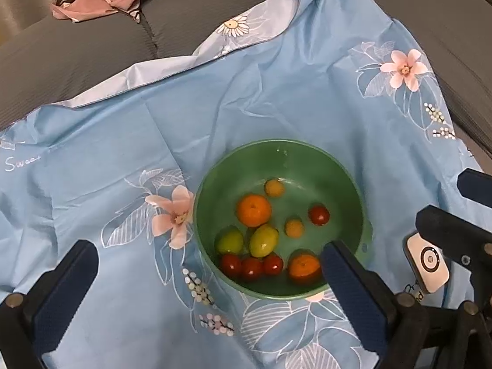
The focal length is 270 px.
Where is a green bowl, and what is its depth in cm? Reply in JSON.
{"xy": [312, 177], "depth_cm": 36.4}
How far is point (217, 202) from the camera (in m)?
0.358
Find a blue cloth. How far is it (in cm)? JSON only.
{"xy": [164, 357], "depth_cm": 27.5}
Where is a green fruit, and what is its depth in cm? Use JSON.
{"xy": [264, 240], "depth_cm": 32.2}
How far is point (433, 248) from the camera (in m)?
0.291
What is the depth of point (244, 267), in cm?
31.0
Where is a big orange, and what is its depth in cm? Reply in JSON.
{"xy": [254, 209], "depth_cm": 34.2}
